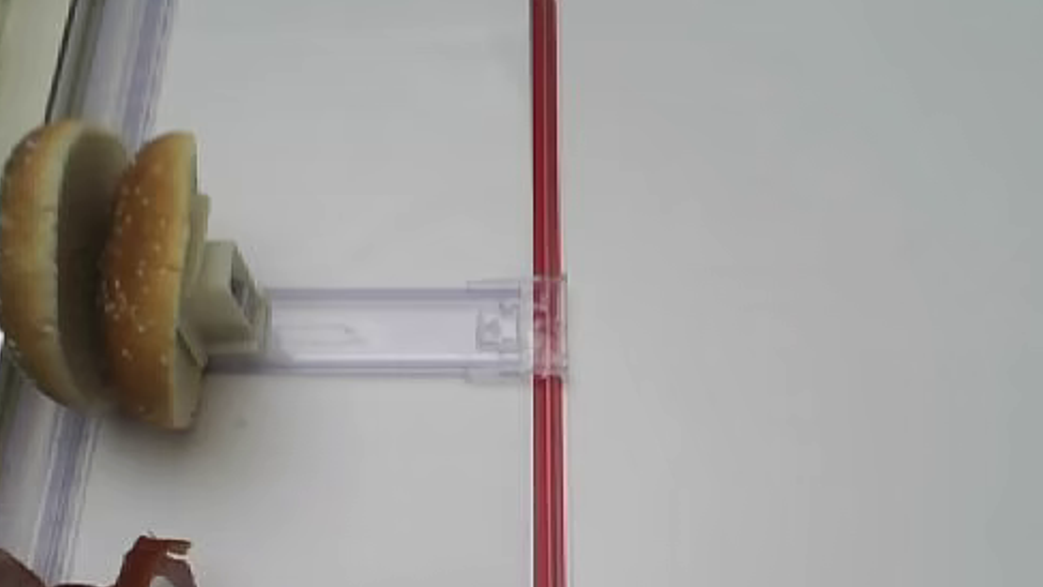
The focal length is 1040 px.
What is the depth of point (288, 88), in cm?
42.6
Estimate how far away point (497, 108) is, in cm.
42.0
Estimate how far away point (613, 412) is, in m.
0.36
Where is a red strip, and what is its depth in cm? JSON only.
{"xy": [551, 493], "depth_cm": 35.0}
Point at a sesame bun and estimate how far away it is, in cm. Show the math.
Location: (61, 178)
Endpoints: (45, 392), (66, 121)
Size in pixels = √((66 − 45)² + (392 − 121)²) = 272 px
Physical size ≈ 7.9 cm
Depth = focal length × physical size / size in pixels = 1040 × 7.9 / 272 = 30.2 cm
